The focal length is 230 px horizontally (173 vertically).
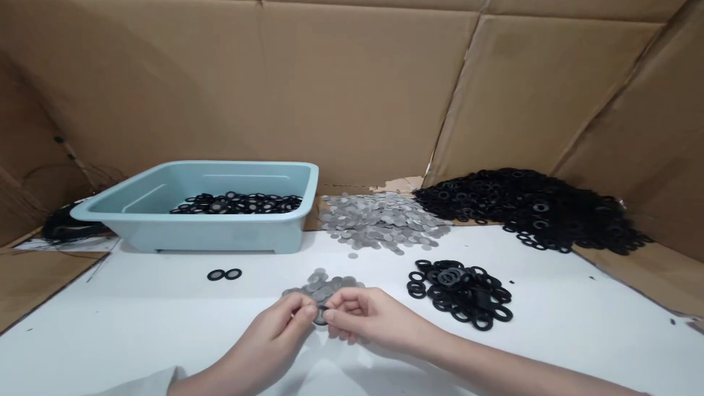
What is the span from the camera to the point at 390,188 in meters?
0.628

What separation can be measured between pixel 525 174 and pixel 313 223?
20.90 inches

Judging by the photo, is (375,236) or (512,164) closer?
(375,236)

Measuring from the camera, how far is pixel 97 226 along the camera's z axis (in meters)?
0.359

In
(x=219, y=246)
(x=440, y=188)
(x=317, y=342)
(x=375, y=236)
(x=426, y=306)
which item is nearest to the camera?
(x=317, y=342)

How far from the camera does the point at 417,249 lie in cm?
41.0

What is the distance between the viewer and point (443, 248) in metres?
0.416

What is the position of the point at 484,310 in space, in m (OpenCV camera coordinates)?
(0.164, 0.186, 0.288)

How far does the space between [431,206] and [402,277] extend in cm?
25.0

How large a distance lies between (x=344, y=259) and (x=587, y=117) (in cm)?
66.4

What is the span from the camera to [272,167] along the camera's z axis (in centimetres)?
48.7

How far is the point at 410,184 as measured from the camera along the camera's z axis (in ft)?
2.238

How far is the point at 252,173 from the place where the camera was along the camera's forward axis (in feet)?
1.614

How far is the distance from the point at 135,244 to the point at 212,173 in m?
0.223

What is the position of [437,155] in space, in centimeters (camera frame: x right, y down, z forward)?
(19.8, -13.0, 56.7)

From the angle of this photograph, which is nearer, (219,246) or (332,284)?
(332,284)

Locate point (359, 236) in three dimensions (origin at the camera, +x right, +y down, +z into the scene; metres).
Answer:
(0.014, 0.096, 0.429)

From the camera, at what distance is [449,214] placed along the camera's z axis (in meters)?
0.513

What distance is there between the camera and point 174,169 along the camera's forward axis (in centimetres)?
44.3

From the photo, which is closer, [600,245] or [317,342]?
[317,342]

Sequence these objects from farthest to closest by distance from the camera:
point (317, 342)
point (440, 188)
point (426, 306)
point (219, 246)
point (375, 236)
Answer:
1. point (440, 188)
2. point (375, 236)
3. point (219, 246)
4. point (426, 306)
5. point (317, 342)

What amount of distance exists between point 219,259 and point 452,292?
13.96 inches

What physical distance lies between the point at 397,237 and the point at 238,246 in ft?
0.926
